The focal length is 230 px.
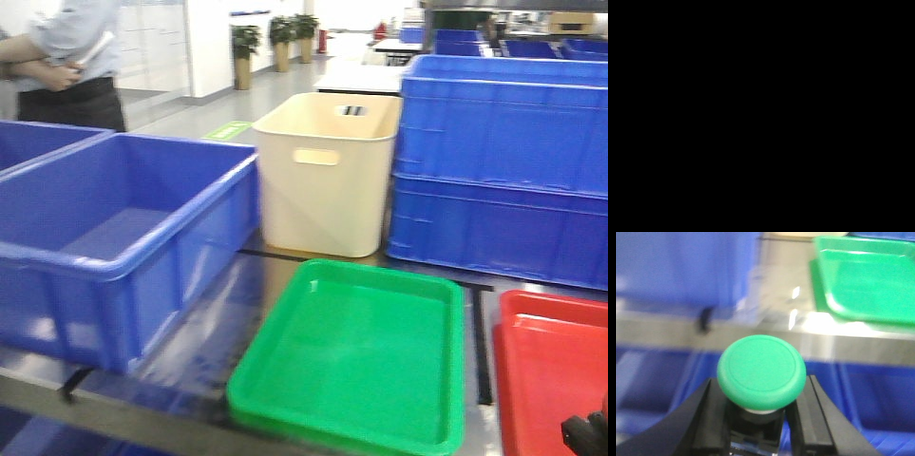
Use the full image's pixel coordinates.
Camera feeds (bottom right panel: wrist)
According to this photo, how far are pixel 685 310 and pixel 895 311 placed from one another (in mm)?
341

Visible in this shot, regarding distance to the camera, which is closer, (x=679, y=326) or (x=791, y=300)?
(x=679, y=326)

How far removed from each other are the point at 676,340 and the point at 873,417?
74.0 cm

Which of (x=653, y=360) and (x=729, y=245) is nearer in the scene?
(x=729, y=245)

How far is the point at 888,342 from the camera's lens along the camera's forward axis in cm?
32.2

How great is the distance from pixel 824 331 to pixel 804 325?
2.9 centimetres

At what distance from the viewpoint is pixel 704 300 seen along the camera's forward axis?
345 millimetres

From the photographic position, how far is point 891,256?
562 mm

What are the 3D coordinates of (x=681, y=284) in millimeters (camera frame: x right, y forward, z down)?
(-113, 330, -71)

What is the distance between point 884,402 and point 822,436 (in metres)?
0.898

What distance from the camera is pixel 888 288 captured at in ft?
1.476

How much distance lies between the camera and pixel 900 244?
560mm

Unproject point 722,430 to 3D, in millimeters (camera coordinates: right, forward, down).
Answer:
(-13, 83, 35)

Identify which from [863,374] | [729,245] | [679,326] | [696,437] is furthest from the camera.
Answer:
[863,374]

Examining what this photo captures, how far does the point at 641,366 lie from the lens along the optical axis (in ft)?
2.953

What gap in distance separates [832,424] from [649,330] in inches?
12.12

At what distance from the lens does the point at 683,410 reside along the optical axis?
0.083m

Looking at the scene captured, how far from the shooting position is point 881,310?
0.392 m

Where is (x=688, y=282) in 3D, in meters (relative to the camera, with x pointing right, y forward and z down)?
(-0.101, 0.328, -0.074)

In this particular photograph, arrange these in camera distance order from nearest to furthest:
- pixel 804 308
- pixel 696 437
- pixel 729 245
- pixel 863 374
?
pixel 696 437, pixel 729 245, pixel 804 308, pixel 863 374

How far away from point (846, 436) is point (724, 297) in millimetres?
292

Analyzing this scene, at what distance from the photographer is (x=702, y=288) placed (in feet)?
1.093

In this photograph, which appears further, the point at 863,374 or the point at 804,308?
the point at 863,374
